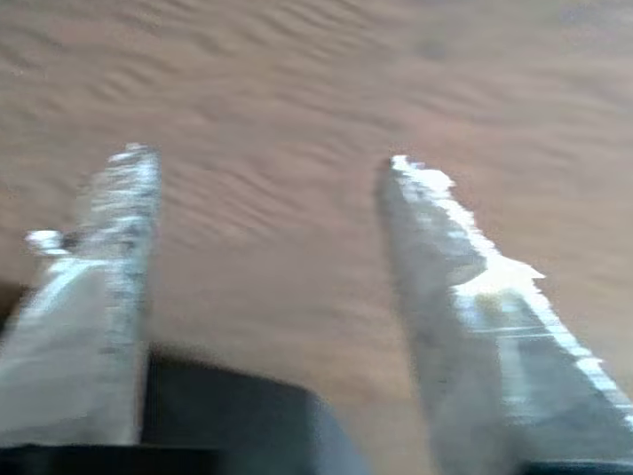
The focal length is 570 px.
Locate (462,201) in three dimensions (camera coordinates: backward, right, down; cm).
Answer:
(-46.4, 11.0, -2.9)

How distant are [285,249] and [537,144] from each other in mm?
207

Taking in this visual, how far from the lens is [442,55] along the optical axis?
386mm

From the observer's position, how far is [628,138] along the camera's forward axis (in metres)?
0.44

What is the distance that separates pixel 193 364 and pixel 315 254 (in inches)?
7.37

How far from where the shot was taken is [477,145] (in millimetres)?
433

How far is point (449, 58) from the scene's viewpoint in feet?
1.27

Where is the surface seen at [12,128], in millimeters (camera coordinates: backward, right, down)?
(-396, -230, -82)

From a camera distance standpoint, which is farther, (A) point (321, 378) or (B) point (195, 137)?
(A) point (321, 378)

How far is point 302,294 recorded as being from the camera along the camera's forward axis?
20.65 inches

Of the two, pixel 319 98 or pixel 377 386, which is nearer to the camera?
pixel 319 98

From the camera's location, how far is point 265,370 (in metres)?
0.59

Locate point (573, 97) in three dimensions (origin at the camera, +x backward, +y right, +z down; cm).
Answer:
(-41.3, 17.1, -9.6)

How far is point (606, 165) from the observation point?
45.1 centimetres

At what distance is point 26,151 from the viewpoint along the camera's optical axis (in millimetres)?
409

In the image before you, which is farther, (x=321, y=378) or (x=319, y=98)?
(x=321, y=378)

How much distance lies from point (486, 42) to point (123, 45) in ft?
0.78

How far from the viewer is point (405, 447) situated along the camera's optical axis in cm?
68.6

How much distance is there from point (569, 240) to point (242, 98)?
11.45 inches

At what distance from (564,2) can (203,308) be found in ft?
1.21

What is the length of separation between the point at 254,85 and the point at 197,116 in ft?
0.16
